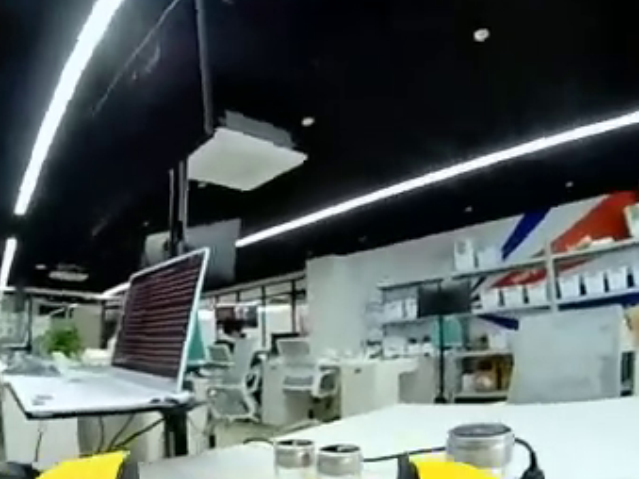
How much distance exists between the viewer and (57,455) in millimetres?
1416

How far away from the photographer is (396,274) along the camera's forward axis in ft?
18.289

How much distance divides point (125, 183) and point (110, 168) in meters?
0.109

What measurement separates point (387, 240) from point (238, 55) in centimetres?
393.3

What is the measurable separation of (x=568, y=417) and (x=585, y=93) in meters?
3.556

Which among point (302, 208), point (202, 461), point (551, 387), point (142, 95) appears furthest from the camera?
point (302, 208)

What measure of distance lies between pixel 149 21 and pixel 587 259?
16.443ft

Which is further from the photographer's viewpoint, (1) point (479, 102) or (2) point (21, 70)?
(1) point (479, 102)

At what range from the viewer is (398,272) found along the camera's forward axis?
5.585m

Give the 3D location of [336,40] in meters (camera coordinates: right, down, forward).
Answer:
(0.155, -1.425, 2.594)

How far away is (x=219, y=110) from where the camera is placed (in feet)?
10.140

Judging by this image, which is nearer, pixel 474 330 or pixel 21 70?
pixel 21 70

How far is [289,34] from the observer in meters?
2.493

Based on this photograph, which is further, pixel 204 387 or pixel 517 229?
pixel 517 229

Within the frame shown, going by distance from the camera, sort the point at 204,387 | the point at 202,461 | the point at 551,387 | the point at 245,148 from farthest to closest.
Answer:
the point at 245,148, the point at 204,387, the point at 551,387, the point at 202,461

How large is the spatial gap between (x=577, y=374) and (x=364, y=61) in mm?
2535

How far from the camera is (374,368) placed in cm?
330.5

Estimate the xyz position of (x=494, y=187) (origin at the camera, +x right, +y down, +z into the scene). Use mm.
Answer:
(2319, -717, 4864)

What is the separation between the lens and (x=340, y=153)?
4.060 meters

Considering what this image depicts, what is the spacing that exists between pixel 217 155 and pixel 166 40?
8.957 ft

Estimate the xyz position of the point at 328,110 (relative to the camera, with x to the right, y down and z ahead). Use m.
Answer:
(0.101, -1.134, 3.365)

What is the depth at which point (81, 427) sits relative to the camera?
162.0cm

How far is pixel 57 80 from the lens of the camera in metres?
1.958
